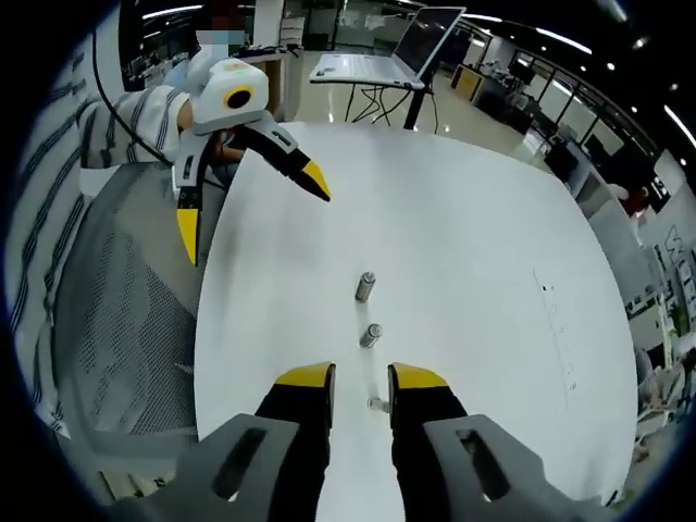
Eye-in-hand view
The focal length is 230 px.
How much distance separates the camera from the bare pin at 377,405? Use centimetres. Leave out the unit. 19.7
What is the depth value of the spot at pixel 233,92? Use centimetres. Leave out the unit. 13.2
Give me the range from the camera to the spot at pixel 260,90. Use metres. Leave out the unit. 0.151
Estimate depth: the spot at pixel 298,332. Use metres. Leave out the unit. 0.256
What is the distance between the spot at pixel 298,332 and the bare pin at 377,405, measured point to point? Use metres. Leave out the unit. 0.122
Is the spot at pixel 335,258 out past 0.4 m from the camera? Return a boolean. False
